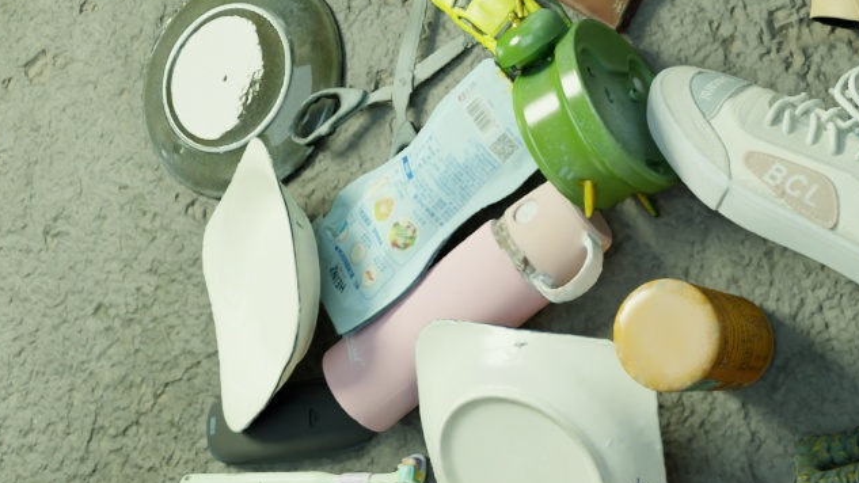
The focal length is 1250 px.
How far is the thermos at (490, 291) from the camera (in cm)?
79.1
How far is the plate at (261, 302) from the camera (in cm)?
83.7
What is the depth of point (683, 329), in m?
0.672
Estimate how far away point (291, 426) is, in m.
0.838
